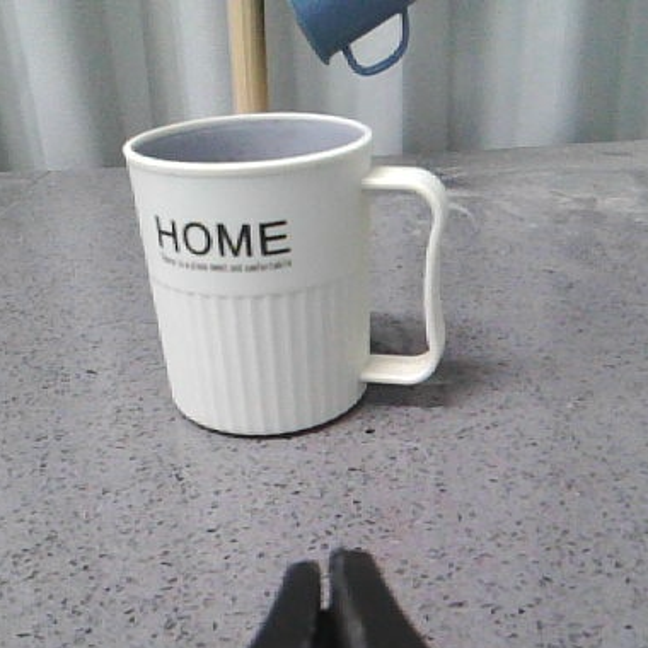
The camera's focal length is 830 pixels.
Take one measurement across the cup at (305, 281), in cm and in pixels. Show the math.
Physical size ≈ 11.0 cm
Edges: (273, 115), (332, 416)
Size in pixels = sqrt((332 - 273)^2 + (416 - 115)^2) = 307 px
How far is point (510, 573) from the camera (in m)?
0.222
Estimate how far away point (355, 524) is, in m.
0.244
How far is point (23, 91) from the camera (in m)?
0.636
